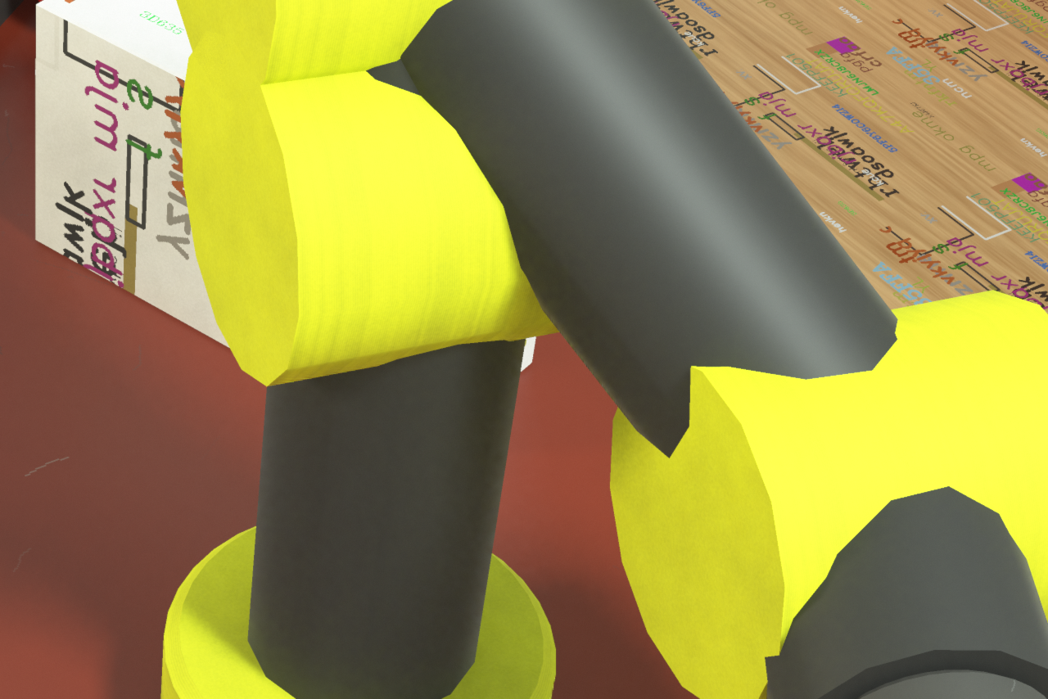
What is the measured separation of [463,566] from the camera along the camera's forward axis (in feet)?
2.081

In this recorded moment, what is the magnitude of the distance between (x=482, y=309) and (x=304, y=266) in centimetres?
4.8

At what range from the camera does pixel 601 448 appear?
805 mm

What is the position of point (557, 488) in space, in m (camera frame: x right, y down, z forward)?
(0.010, 0.044, 0.787)

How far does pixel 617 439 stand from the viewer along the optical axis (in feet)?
1.926

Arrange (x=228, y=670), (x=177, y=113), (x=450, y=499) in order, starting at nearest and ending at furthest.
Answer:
1. (x=450, y=499)
2. (x=228, y=670)
3. (x=177, y=113)

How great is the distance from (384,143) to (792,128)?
1844mm

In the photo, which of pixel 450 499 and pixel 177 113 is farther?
pixel 177 113

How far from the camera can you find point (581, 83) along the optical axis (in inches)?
21.18

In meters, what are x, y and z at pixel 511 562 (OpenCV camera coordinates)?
(-0.004, 0.065, 0.758)

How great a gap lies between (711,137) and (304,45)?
0.091 meters

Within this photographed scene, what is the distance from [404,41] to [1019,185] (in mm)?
1854

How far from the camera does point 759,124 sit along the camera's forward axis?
7.721 ft

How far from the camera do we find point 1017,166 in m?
2.352

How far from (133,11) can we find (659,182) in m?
0.307

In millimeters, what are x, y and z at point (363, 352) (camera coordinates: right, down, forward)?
(-36, 1, 560)

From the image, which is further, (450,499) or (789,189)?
(450,499)

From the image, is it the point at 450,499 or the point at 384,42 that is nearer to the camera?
the point at 384,42

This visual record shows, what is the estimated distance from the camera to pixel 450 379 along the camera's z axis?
0.586m

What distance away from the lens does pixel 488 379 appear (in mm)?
595

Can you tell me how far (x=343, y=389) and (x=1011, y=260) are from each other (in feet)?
5.624

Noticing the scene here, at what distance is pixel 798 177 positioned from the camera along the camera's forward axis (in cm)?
229.3

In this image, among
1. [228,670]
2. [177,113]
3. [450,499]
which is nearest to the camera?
[450,499]
